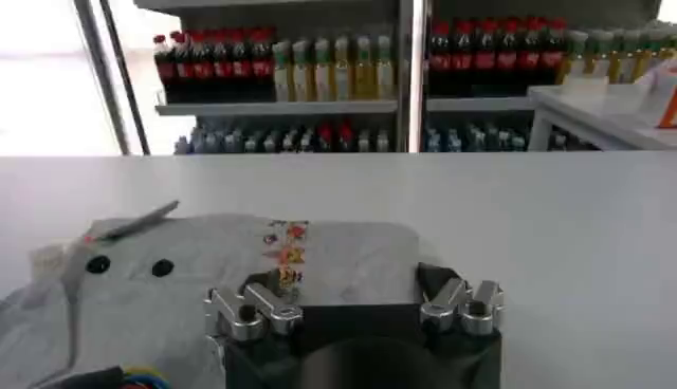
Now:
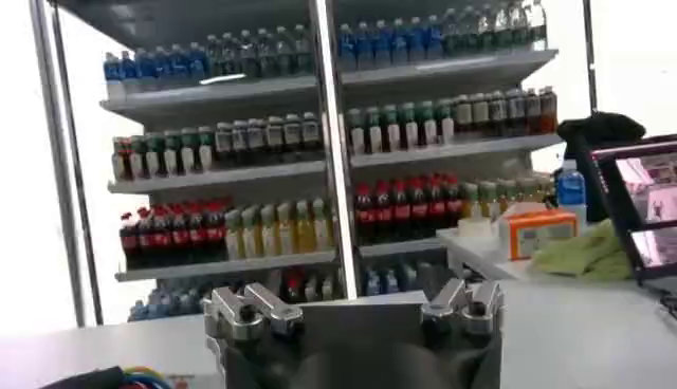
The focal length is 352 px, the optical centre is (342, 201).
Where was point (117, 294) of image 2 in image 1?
[160, 128]
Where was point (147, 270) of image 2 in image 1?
[187, 104]
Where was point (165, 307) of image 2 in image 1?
[209, 145]
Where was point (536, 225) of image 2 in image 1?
out of view
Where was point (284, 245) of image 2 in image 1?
[339, 89]
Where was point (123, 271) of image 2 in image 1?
[162, 102]
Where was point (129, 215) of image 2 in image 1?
[162, 38]
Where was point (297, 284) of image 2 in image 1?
[350, 135]
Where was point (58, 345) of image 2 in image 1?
[117, 171]
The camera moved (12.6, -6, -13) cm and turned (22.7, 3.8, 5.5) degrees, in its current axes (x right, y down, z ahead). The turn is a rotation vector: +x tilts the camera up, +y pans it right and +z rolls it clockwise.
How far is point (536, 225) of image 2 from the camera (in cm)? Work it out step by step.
Same point in image 1: out of view, so can't triangulate
Depth by eye ≈ 77.6 cm
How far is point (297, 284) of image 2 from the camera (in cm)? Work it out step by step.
Same point in image 1: (350, 135)
Lens distortion: small
Without the rotation = (350, 135) rotated by (-22.7, -3.8, -5.5) degrees = (327, 277)
Shift in x = 327 - 297 = 30 px
Pixels from centre = 327 - 342 = -15 px
Depth = (focal length × move right - pixels from centre × move ahead) / shift = (352 × 12.6 - (-15) × (-13)) / 30 = (4435.2 - 195) / 30 = 4240.2 / 30 = 141.3 cm
